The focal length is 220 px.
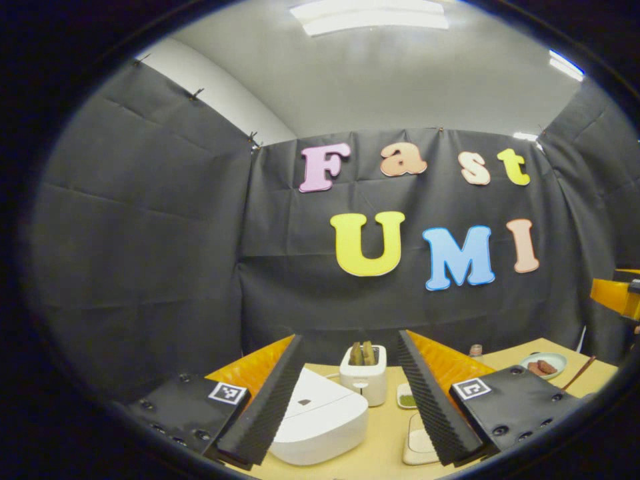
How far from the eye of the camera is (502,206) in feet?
2.56

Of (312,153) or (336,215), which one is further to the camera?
(312,153)

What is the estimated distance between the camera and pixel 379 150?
1.08 m

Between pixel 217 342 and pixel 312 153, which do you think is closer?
pixel 217 342

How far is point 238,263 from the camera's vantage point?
1132 millimetres

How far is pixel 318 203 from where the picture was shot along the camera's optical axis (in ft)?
3.60

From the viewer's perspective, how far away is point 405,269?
0.87 metres

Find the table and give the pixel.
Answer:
[382, 453]

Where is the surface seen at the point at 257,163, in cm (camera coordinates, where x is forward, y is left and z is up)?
(132.9, 43.9, 59.0)

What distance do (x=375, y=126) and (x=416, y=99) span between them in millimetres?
819

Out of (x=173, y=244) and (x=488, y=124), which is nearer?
(x=173, y=244)

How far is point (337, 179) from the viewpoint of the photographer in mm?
1110

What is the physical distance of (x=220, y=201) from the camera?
107.0 centimetres

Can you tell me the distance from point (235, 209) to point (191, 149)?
48.4 centimetres

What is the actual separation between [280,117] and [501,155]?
2.93 meters

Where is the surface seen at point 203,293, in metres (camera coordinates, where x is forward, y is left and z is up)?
(0.872, 0.562, -0.277)

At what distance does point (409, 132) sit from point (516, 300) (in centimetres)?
123.5

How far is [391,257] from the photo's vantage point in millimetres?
892
